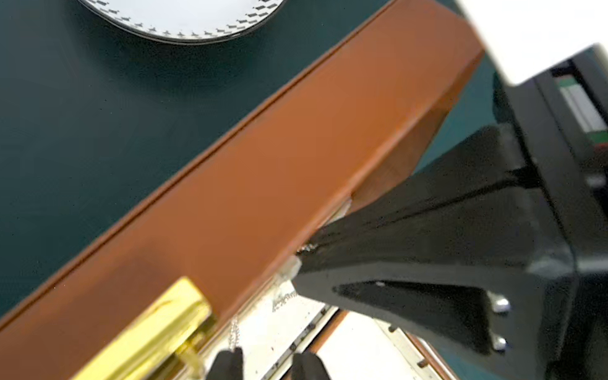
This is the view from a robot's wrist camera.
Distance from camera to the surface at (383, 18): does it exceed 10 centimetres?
yes
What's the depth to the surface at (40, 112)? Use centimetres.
Estimated at 23.8 centimetres.
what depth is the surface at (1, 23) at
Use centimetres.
Close to 23.9 centimetres.
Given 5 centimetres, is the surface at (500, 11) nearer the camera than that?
no
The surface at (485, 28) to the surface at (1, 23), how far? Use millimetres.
Straight line: 289 millimetres.
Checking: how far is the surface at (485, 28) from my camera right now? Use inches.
Looks like 2.7 inches.
